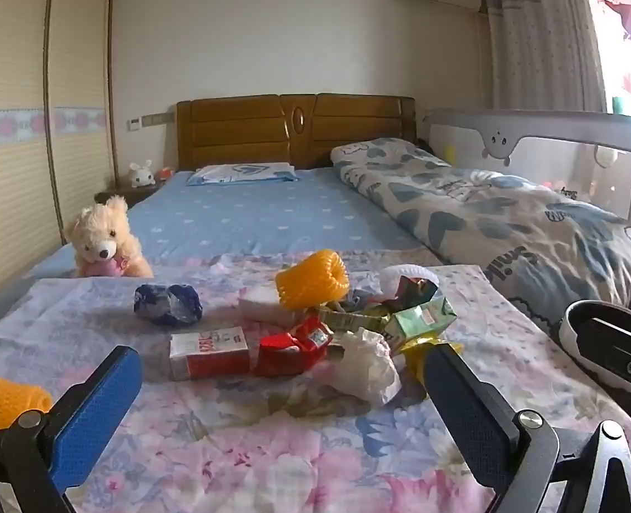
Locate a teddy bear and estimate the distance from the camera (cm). (x=105, y=245), 56 cm
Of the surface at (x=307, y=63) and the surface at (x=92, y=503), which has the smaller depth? The surface at (x=92, y=503) is closer.
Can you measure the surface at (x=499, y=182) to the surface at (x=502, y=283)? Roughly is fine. They're about 70 cm apart.
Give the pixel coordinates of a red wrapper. (x=294, y=354)
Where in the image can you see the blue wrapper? (x=169, y=305)
